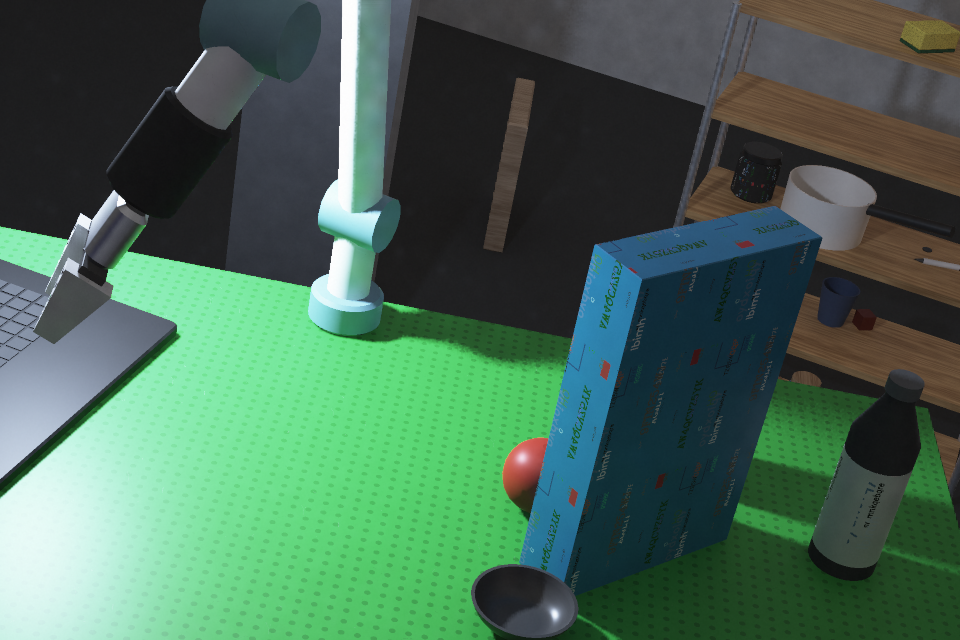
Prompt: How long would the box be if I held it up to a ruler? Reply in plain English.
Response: In real life, the box is about 0.32 meters long.

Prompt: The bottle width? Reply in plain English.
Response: The true width of the bottle is 0.06 meters.

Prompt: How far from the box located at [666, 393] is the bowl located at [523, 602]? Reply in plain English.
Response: Measured point to point, the bowl located at [523, 602] and the box located at [666, 393] are 0.21 meters apart.

